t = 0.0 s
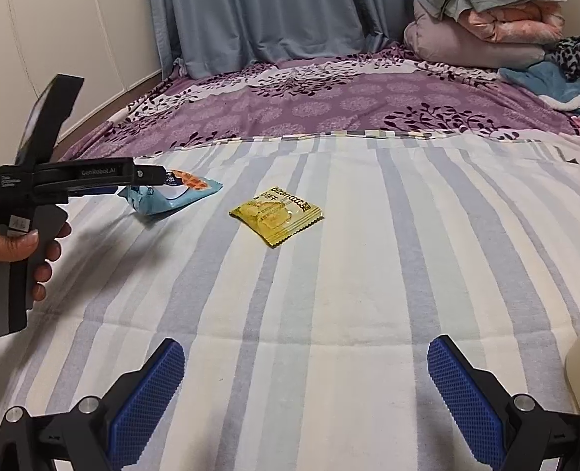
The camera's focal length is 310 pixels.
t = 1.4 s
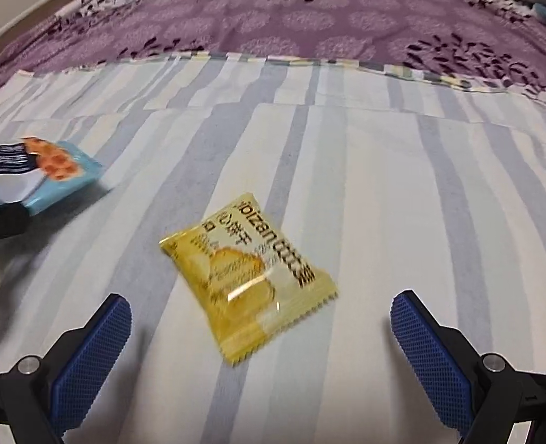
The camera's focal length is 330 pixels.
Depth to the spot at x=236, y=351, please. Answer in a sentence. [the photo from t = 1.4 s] The distance from the camera to the spot at x=236, y=351 is 12.2 cm.
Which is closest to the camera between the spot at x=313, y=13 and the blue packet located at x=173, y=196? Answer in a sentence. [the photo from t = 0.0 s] The nearer to the camera, of the spot at x=313, y=13 and the blue packet located at x=173, y=196, is the blue packet located at x=173, y=196.
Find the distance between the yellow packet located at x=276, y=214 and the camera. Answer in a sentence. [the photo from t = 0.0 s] Relative to the camera, the yellow packet located at x=276, y=214 sits at a depth of 25.1 cm.
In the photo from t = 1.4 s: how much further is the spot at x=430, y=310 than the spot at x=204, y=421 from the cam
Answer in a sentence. With the spot at x=204, y=421 set to zero depth, the spot at x=430, y=310 sits at 2.3 cm.
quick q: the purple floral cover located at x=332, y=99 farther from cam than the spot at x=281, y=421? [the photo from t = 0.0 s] yes
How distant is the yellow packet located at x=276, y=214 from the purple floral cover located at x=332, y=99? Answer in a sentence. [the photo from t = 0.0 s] Between the purple floral cover located at x=332, y=99 and the yellow packet located at x=276, y=214, the distance is 60.5 cm.
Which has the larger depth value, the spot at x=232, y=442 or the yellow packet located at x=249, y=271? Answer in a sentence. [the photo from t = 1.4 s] Out of the spot at x=232, y=442 and the yellow packet located at x=249, y=271, the one further from the camera is the yellow packet located at x=249, y=271.
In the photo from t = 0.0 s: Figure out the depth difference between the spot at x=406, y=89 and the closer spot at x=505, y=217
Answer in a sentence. With the spot at x=505, y=217 set to zero depth, the spot at x=406, y=89 sits at 53.7 cm.
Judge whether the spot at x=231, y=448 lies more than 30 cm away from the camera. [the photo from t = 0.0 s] no
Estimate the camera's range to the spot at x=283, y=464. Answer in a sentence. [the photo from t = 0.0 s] The spot at x=283, y=464 is at a depth of 11.4 cm.
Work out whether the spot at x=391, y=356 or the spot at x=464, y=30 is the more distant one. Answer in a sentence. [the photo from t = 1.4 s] Between the spot at x=391, y=356 and the spot at x=464, y=30, the one lying at greater depth is the spot at x=464, y=30.
